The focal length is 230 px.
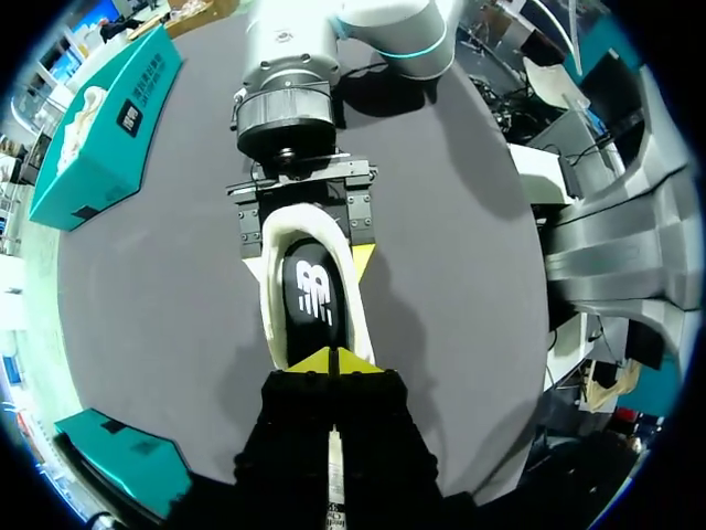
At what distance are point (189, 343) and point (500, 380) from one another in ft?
1.38

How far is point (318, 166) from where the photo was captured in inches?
7.03

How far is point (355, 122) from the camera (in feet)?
0.91

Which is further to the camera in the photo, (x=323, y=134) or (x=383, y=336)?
(x=383, y=336)

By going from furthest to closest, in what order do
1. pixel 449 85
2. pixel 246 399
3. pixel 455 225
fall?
pixel 449 85 → pixel 455 225 → pixel 246 399

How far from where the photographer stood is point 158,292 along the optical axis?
235 millimetres

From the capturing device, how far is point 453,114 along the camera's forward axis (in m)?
0.29

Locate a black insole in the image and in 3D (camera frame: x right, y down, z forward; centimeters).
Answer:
[314,299], at (-2.6, 3.2, 20.6)

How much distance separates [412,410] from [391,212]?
0.24 m

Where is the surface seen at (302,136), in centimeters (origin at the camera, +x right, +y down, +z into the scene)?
(-2.6, -8.0, 12.9)

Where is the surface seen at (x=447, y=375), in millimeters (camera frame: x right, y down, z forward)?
(127, 138, 245)

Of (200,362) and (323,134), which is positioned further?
(200,362)

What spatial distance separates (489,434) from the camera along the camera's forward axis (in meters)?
0.24

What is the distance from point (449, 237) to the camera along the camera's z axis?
0.869 ft

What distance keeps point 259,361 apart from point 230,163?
0.25m

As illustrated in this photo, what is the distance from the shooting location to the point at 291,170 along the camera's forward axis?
0.582 ft

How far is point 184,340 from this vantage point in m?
0.23

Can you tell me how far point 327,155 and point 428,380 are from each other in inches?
10.44
